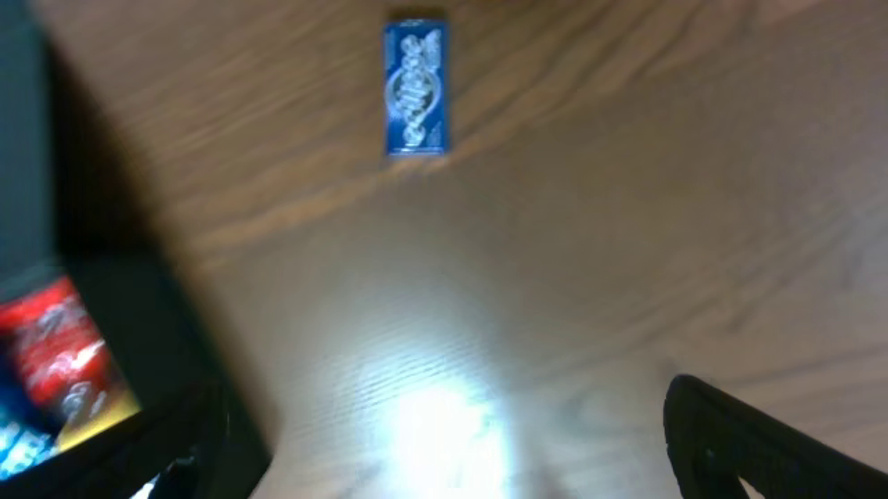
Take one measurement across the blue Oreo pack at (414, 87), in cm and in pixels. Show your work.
True size ≈ 3.7 cm
Edge pixels: (384, 87), (447, 87)
Size in pixels = 447 - 384 = 63 px
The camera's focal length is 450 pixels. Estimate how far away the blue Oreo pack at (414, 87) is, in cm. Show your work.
Depth = focal length × true size / size in pixels = 450 × 3.7 / 63 = 26.4 cm
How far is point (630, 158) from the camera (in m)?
0.286
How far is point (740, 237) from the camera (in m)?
0.289
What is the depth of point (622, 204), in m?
0.290
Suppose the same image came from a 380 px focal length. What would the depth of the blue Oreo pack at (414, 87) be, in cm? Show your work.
Depth = focal length × true size / size in pixels = 380 × 3.7 / 63 = 22.3 cm
